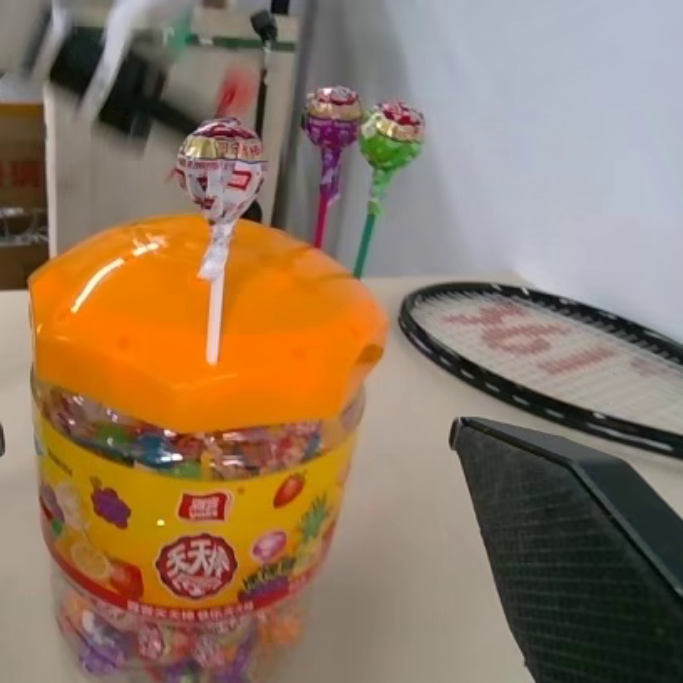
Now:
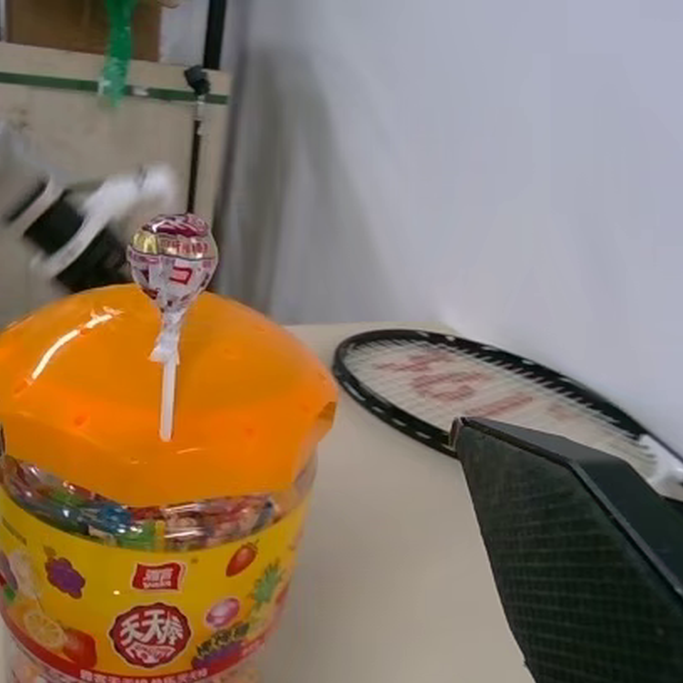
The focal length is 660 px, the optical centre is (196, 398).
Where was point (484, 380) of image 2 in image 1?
[561, 334]
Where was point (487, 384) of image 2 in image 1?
[565, 338]
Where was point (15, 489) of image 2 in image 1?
[59, 419]
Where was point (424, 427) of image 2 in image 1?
[494, 379]
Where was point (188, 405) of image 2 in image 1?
[233, 330]
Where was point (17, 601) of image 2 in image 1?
[64, 534]
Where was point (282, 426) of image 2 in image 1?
[331, 354]
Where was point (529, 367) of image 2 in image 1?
[611, 321]
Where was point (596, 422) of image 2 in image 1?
out of view
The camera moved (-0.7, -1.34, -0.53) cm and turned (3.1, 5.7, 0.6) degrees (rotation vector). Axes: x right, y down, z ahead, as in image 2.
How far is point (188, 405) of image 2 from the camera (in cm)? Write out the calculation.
Same point in image 1: (233, 330)
Lens distortion: small
Without the rotation = (233, 330) rotated by (-3.1, -5.7, -0.6) degrees = (167, 366)
Shift in y = 366 - 405 = -39 px
Pixels from centre = 366 - 398 = -32 px
Depth = (focal length · move down - pixels from centre · move ahead) / shift = (660 · (-1.34) - (-32) · (-0.53)) / (-39) = (-884.4 - 16.96) / (-39) = -901.36 / (-39) = 23.1 cm
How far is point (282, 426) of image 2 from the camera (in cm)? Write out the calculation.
Same point in image 1: (331, 354)
Lens distortion: small
Without the rotation = (331, 354) rotated by (-3.1, -5.7, -0.6) degrees = (263, 389)
Shift in y = 389 - 426 = -37 px
Pixels from centre = 389 - 398 = -9 px
Depth = (focal length · move down - pixels from centre · move ahead) / shift = (660 · (-1.34) - (-9) · (-0.53)) / (-37) = (-884.4 - 4.77) / (-37) = -889.17 / (-37) = 24.0 cm
